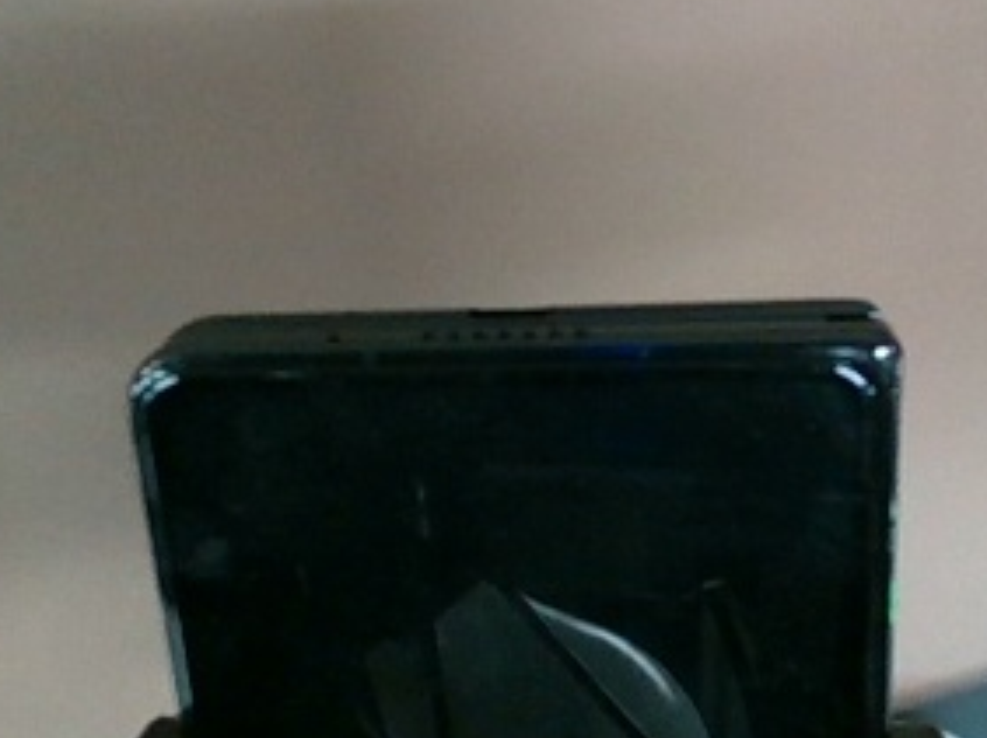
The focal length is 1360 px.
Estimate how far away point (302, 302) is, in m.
0.29
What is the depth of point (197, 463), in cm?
12.6
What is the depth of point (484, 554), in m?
0.13
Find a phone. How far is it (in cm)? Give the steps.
Position in the image: (530, 578)
Edge pixels: (180, 692), (887, 692)
Span in pixels = 887 − 180 = 707 px
Real span ≈ 7.0 cm
Depth = focal length × real span / span in pixels = 1360 × 7.0 / 707 = 13.5 cm
